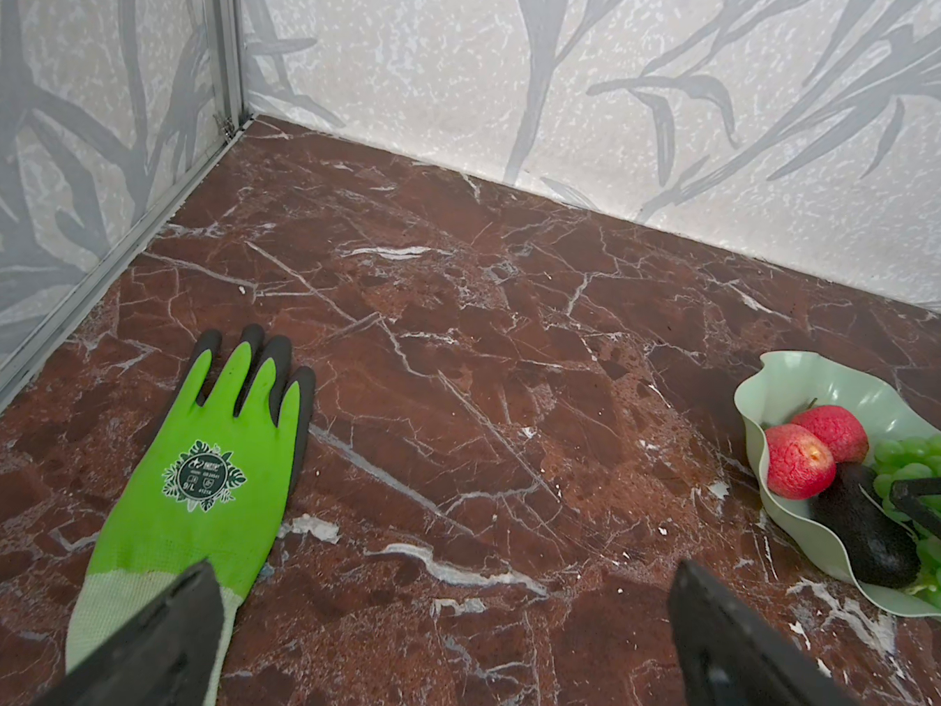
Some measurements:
tool tip to the avocado along axis ... 0.186 metres.
the avocado sideways correction ... 0.326 metres right.
